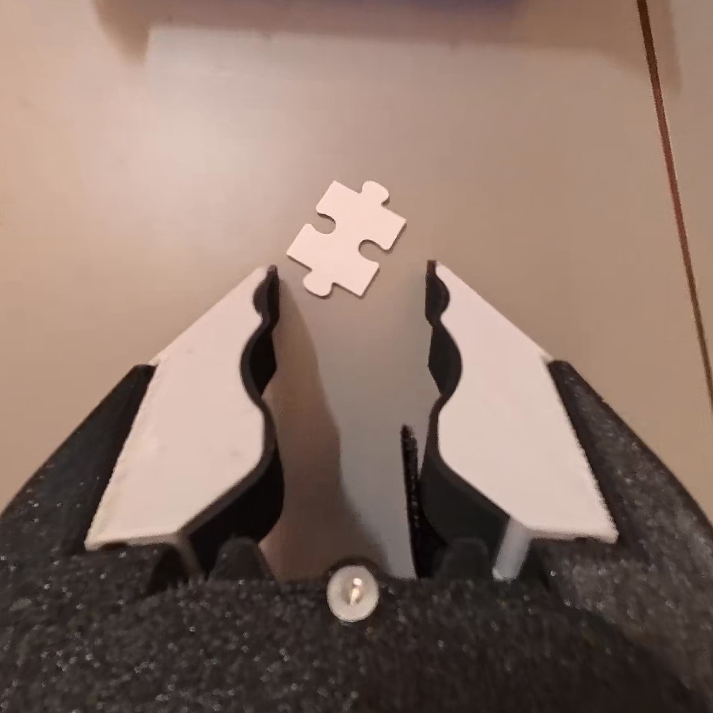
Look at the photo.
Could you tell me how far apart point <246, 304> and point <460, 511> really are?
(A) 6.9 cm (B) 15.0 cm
(A)
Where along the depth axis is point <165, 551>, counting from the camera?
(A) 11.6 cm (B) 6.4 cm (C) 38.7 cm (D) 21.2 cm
(B)
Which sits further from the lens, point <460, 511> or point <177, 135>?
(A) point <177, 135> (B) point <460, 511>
(A)
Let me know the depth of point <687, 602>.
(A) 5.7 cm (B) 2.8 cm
(A)
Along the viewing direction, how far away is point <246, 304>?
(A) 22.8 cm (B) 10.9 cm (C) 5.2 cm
(B)
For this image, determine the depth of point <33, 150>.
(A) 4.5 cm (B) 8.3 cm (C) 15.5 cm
(C)
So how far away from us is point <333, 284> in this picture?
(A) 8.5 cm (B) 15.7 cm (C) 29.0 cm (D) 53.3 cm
(B)
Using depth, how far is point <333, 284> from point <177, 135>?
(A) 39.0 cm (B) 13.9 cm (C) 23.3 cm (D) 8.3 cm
(D)
